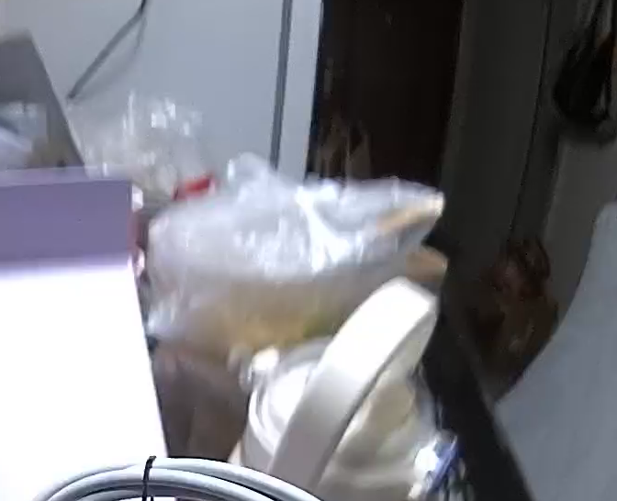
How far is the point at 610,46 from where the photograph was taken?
1.740 meters

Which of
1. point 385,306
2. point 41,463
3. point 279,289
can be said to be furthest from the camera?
point 279,289

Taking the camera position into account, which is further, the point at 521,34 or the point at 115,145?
the point at 521,34

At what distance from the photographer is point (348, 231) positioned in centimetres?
33.4

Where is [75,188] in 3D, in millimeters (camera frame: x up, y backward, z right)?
(39, -305, -130)

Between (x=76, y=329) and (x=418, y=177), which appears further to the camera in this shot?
(x=418, y=177)

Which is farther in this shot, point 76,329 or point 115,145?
point 115,145

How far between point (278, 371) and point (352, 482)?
6.0cm

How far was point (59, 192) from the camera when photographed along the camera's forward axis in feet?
0.989

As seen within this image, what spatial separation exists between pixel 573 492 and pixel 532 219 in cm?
229.5

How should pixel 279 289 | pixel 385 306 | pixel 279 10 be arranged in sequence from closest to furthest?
pixel 385 306 < pixel 279 289 < pixel 279 10

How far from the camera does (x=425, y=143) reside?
3660 mm

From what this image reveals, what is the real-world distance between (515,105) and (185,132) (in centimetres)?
274.8

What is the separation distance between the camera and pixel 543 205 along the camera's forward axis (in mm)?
2605

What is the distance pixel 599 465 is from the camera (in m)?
0.577

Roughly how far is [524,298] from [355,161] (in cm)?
140.5

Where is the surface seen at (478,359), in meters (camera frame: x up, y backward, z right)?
(-0.421, -2.279, 0.725)

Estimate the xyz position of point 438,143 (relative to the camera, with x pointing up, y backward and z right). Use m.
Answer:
(0.726, -3.662, 0.869)

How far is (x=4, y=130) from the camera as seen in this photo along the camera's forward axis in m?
0.390

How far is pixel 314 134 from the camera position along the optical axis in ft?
3.061

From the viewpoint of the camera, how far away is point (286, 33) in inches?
32.17

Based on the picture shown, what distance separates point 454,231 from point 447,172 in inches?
16.73

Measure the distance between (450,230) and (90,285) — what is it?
348.0 centimetres
